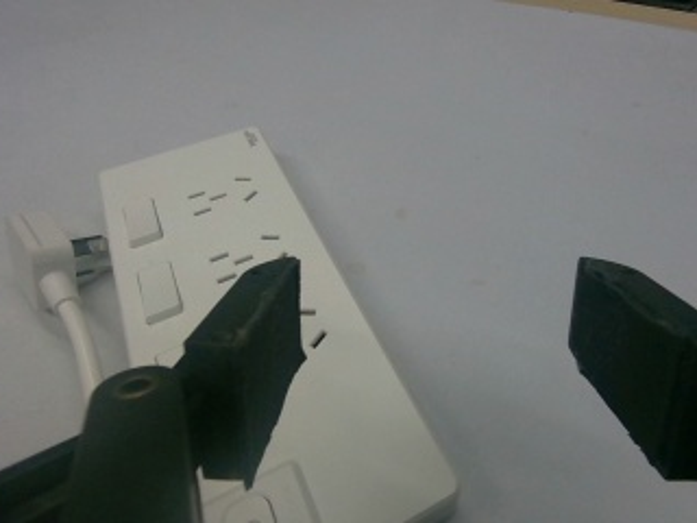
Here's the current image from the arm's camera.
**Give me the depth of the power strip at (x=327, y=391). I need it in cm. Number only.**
17.0

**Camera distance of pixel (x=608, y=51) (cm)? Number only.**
35.5

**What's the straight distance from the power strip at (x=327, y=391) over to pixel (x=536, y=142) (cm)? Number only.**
21.1

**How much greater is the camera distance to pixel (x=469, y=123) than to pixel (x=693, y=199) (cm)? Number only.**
5.7

